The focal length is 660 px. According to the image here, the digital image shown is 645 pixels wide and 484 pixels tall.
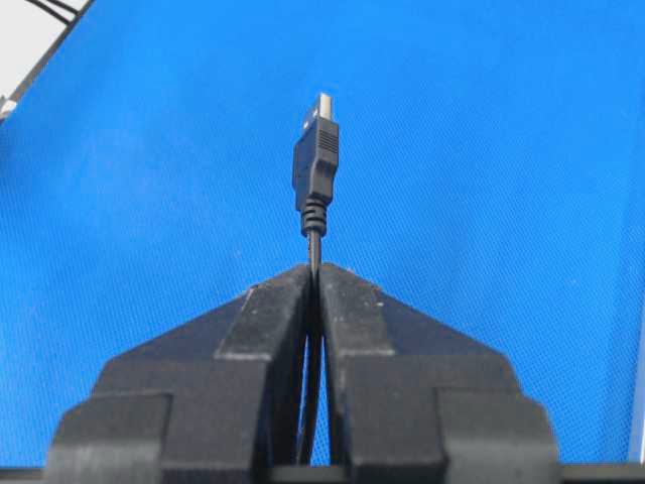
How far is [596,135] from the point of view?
26.6 cm

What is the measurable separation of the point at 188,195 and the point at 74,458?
0.643 feet

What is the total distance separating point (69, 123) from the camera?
10.80 inches

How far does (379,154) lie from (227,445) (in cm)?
20.6

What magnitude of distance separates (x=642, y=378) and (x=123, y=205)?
0.638 ft

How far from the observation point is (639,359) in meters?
0.220

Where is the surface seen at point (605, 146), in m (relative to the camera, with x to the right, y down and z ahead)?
(0.115, -0.042, 0.263)

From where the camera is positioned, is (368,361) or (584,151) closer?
(368,361)

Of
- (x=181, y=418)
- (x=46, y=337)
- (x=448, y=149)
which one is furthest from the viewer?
(x=448, y=149)

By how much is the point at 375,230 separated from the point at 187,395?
6.95 inches

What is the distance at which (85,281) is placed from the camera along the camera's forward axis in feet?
0.773

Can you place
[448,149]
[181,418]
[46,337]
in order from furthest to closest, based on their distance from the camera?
[448,149] > [46,337] > [181,418]

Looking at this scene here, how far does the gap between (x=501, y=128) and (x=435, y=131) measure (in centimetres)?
2.7

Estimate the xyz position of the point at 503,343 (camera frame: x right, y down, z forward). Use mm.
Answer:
(63, 31, 224)

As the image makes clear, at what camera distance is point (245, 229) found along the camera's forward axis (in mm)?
246

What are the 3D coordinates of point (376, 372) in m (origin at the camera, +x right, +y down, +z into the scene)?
(0.007, 0.014, 0.077)

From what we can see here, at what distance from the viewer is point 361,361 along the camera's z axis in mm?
79

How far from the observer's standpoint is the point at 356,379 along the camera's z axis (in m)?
0.076

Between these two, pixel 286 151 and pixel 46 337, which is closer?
pixel 46 337

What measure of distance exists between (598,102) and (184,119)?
0.173m

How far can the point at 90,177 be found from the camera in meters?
0.260

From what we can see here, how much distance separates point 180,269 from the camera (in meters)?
0.238

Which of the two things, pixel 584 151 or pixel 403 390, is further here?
pixel 584 151
